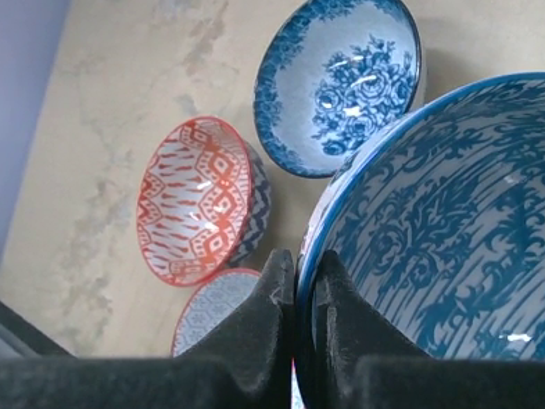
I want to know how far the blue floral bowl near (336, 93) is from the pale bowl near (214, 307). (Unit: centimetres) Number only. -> 16.4
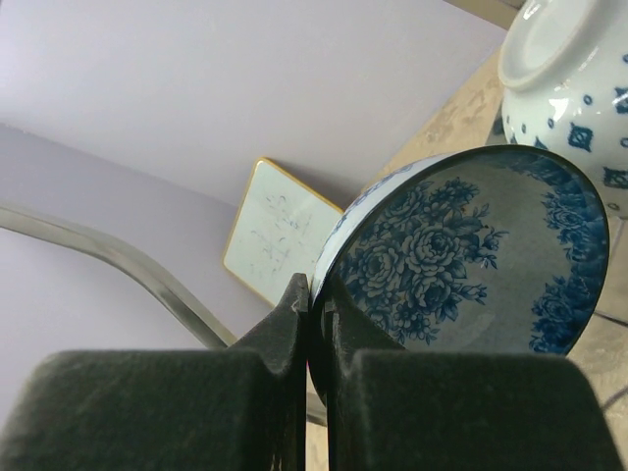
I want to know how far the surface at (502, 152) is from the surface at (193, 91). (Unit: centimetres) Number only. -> 56.8
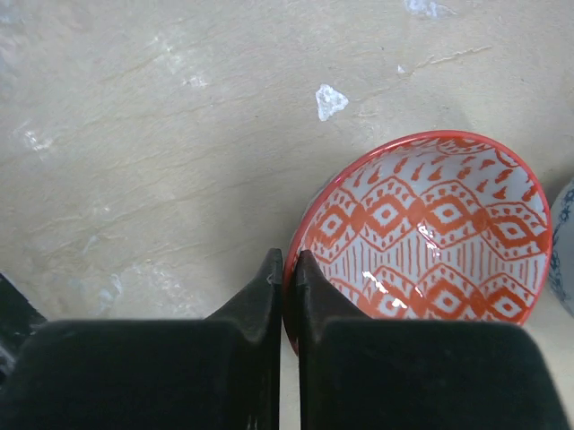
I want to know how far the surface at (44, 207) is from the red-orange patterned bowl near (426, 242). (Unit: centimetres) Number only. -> 18.7
